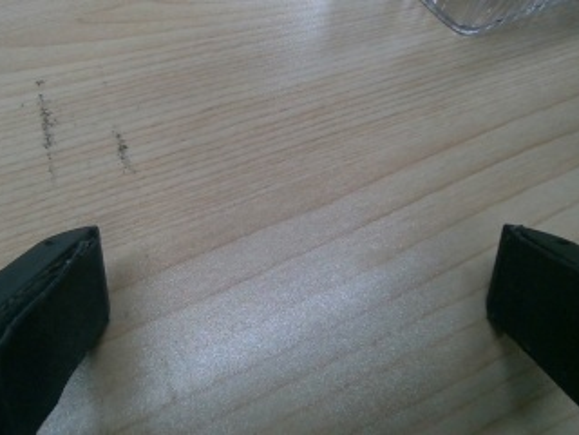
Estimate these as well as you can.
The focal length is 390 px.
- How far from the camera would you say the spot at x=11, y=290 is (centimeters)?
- About 5.8 centimeters.
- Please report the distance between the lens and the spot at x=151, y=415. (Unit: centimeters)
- About 8.9 centimeters.
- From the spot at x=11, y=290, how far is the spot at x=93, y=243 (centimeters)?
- About 2.0 centimeters.
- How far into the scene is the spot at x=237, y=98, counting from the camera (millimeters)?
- About 133 millimeters.
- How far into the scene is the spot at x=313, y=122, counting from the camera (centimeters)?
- About 13.1 centimeters.
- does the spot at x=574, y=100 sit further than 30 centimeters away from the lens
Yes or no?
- No.
